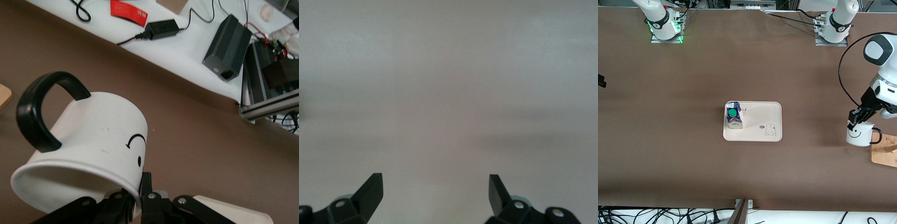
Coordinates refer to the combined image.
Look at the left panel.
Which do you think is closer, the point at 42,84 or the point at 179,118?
the point at 42,84

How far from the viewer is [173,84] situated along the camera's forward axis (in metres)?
0.541

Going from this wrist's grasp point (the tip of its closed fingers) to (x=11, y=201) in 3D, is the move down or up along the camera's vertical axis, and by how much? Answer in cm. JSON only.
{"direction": "down", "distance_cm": 9.6}

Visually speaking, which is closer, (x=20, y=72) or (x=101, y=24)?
(x=20, y=72)

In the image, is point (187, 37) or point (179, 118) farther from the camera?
point (187, 37)

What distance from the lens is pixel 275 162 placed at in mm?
628

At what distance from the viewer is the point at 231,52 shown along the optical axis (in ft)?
2.037

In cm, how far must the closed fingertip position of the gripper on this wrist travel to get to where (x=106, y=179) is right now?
3.3

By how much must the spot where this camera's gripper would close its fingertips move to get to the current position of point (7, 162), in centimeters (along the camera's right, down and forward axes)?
(-25.9, 2.9, 17.3)

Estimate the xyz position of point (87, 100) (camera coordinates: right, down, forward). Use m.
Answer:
(-0.050, -0.010, 0.142)

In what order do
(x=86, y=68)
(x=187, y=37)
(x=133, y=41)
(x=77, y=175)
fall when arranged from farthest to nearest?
(x=187, y=37) > (x=133, y=41) > (x=86, y=68) > (x=77, y=175)

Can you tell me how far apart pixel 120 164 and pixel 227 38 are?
668 millimetres

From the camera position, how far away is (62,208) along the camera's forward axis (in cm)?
10.5

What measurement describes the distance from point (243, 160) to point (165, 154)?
280 mm

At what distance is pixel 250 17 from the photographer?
0.841 metres

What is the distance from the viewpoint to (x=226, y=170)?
533mm

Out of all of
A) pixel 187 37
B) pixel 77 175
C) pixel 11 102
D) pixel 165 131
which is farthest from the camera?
pixel 187 37

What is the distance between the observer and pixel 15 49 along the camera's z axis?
1.299 feet

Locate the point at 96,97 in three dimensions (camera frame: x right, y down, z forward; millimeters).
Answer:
(-43, -13, 145)

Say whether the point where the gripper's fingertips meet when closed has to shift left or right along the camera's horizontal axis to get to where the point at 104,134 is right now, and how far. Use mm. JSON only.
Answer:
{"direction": "left", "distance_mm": 20}

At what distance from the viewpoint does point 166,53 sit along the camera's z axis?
0.579m

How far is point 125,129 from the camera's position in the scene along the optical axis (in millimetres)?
132

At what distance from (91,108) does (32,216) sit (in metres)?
0.324

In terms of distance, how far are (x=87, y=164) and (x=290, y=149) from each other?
81.5 centimetres

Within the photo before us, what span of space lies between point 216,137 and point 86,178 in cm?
46.2

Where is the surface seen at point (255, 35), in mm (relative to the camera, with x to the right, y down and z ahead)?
(464, -347, 799)

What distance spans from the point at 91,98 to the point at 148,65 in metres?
0.401
